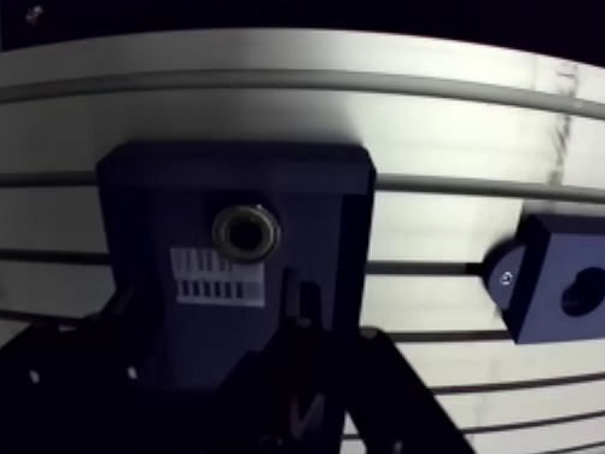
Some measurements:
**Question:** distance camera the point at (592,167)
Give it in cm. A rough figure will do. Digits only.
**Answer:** 22

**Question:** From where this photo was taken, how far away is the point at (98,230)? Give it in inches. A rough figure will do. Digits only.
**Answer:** 10

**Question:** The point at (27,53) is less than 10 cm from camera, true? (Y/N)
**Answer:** N.

